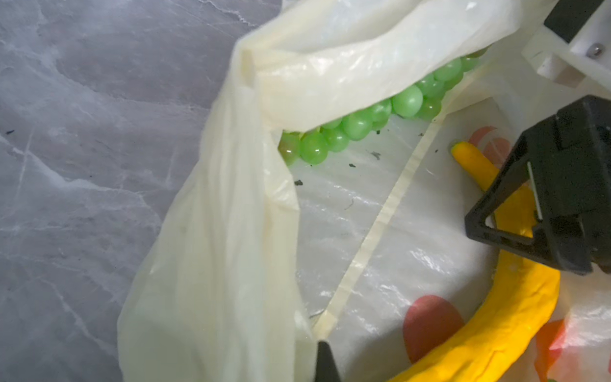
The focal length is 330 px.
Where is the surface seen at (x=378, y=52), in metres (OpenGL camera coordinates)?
(0.025, 0.045, -0.111)

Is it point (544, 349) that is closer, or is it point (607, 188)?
point (607, 188)

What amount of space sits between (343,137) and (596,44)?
0.425 feet

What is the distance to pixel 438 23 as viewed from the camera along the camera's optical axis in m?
0.124

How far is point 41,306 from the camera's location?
15.2 cm

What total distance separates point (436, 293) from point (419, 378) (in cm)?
5.6

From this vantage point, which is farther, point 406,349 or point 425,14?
point 406,349

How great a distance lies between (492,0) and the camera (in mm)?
136

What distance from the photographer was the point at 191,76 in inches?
8.55

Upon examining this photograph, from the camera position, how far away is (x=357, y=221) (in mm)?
205

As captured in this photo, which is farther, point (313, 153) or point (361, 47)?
point (313, 153)

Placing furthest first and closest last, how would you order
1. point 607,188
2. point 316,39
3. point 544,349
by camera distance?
point 544,349 > point 607,188 > point 316,39

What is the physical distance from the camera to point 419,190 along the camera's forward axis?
227mm

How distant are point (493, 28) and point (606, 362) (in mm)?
160

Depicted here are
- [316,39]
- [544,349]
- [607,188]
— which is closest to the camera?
[316,39]

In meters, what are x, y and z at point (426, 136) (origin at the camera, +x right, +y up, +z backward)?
(0.093, 0.039, -0.247)

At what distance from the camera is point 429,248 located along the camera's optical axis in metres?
0.212

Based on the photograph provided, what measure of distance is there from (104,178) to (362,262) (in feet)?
0.489

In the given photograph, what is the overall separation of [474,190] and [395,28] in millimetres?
167

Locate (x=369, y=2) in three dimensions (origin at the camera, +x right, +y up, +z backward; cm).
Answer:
(2.2, 6.0, -10.9)

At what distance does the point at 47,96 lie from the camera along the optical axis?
187 mm

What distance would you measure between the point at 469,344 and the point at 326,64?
0.491 ft

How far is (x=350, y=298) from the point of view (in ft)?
0.610
